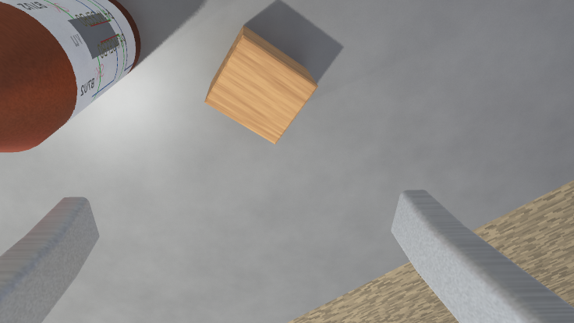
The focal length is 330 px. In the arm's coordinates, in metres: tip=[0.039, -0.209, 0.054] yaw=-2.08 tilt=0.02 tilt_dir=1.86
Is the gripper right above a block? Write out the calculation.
Block: at (260, 86)
Going straight down, the gripper lands at: (245, 86)
Error right in the image ≈ 0.010 m
Error up in the image ≈ 0.000 m
Image right, in the arm's axes = (cos(yaw), sin(yaw)) = (cos(-2.08), sin(-2.08)) = (-0.487, -0.873)
Image up, in the arm's axes = (-sin(yaw), cos(yaw)) = (0.873, -0.487)
Move = error right × image right + error up × image up = 0.010 × (-0.487, -0.873) + 0.000 × (0.873, -0.487) = (-0.005, -0.009) m
New position = tip + move = (0.039, -0.209) + (-0.005, -0.009) = (0.034, -0.218) m
Distance to move = √((-0.005)² + (-0.009)²) = 0.010 m
Lined up (within 0.02 m)? 0.010 < 0.02, so yes
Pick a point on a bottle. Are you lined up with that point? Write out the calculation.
Bottle: at (12, 70)
Going straight down, the gripper lands at: (245, 86)
Error right in the image ≈ -0.091 m
Error up in the image ≈ 0.033 m
Image right, in the arm's axes = (cos(yaw), sin(yaw)) = (cos(-2.08), sin(-2.08)) = (-0.487, -0.873)
Image up, in the arm's axes = (-sin(yaw), cos(yaw)) = (0.873, -0.487)
Move = error right × image right + error up × image up = -0.091 × (-0.487, -0.873) + 0.033 × (0.873, -0.487) = (0.073, 0.063) m
New position = tip + move = (0.039, -0.209) + (0.073, 0.063) = (0.112, -0.146) m
Distance to move = √(0.073² + 0.063²) = 0.096 m
Lined up (within 0.02 m)? 0.096 ≥ 0.02, so no
